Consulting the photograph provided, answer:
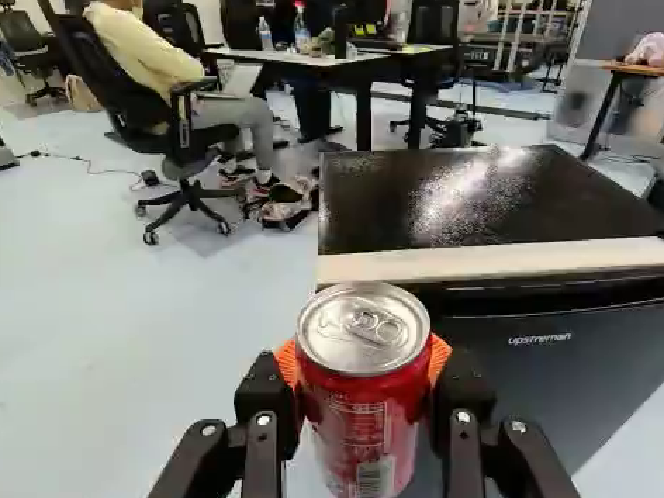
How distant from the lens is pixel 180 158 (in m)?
1.90

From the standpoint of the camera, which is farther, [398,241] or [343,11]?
[343,11]

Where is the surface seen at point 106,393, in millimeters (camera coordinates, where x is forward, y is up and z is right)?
(1194, -503, -780)

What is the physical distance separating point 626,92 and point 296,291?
10.403ft

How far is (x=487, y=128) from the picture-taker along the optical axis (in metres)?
3.46

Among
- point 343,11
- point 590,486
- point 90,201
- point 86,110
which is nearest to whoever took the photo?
point 590,486

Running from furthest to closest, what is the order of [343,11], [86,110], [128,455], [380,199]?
1. [86,110]
2. [343,11]
3. [128,455]
4. [380,199]

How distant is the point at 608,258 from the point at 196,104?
1.89 meters

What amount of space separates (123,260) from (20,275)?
49.8 cm

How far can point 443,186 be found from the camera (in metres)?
0.51

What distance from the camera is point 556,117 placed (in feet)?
10.15

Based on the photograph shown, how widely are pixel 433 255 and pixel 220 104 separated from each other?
1.81 m

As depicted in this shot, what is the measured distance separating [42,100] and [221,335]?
640.3cm

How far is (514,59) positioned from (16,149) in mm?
6082

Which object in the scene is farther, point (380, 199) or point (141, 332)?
point (141, 332)

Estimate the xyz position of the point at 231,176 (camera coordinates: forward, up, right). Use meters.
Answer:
(2.596, 0.517, -0.723)

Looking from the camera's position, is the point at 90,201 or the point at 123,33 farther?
the point at 90,201

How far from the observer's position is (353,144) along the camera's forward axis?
11.057 feet

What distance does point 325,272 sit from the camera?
0.34 meters

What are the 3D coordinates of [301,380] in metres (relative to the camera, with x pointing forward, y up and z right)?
(0.135, -0.054, -0.012)

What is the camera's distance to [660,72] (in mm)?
2101

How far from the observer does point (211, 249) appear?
1.92 m

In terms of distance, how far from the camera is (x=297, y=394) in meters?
0.14
